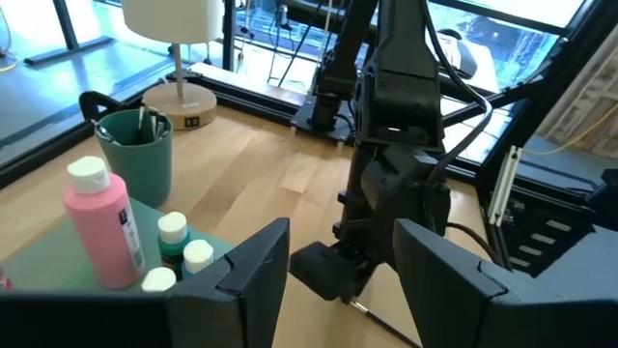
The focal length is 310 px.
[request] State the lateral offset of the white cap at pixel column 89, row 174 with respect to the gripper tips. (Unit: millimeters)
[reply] Something like 199 mm to the left.
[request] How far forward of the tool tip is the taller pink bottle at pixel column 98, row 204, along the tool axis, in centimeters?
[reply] Close to 15.1 cm.
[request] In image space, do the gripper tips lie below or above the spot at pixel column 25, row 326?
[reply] In the photo, the gripper tips are above the spot at pixel column 25, row 326.
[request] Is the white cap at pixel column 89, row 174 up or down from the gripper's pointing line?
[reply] Move the gripper down.
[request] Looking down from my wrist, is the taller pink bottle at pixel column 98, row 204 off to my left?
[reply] Yes
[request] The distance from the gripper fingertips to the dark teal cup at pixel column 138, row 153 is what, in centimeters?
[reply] It measures 34.2 cm.
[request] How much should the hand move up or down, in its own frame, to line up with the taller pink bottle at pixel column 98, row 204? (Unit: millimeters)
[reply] Move the gripper 60 mm down.
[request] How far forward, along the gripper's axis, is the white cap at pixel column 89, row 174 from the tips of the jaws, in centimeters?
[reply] Roughly 14.9 cm.
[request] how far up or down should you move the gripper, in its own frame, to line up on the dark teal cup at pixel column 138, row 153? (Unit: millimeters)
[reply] Go 44 mm down.
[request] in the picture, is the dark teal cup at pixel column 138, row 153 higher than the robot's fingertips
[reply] Yes.
